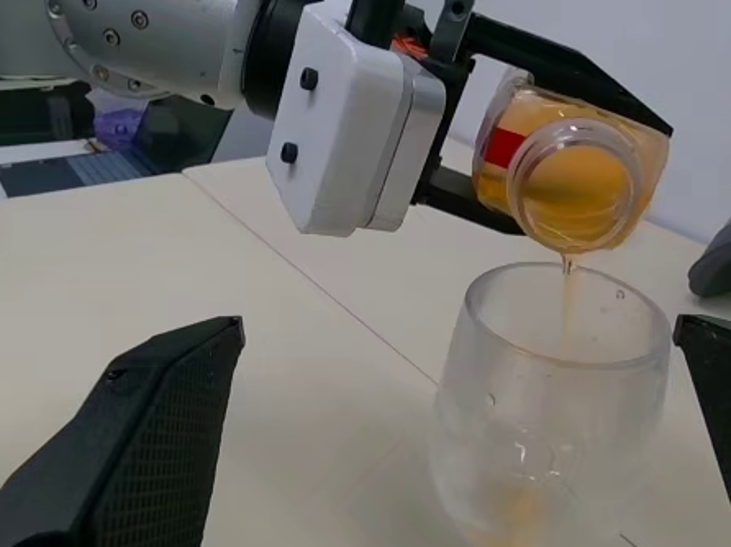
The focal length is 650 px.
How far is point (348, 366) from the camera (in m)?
0.426
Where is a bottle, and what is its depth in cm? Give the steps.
Position in the image: (561, 164)
Edge pixels: (478, 134), (645, 208)
Span in the image = √((645 - 478)² + (208 - 134)²) = 183 px
Actual span ≈ 5.4 cm
Depth = focal length × actual span / span in the image = 650 × 5.4 / 183 = 19.2 cm
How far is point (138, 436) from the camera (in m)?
0.065
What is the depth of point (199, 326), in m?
0.097
